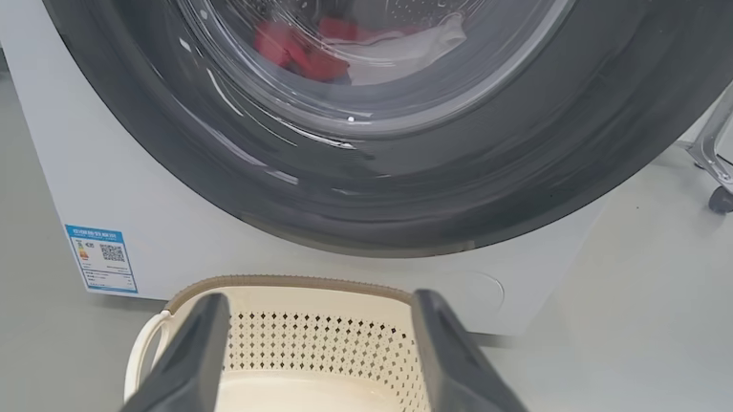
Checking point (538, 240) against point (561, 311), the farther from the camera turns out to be point (561, 311).
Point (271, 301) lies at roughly 0.427 meters from the camera.
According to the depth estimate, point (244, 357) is 0.463 meters from the camera.
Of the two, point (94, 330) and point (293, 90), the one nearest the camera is point (293, 90).
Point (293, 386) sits 0.479 meters from the camera.
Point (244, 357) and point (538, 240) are 0.314 meters apart.
